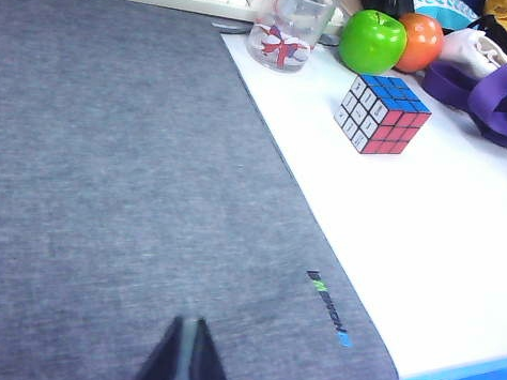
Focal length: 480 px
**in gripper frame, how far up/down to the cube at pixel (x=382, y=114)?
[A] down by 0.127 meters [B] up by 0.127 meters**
A

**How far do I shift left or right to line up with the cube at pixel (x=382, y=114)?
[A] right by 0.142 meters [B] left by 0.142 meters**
A

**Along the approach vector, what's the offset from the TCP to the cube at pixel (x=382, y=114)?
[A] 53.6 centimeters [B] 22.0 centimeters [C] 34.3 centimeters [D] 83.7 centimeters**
C

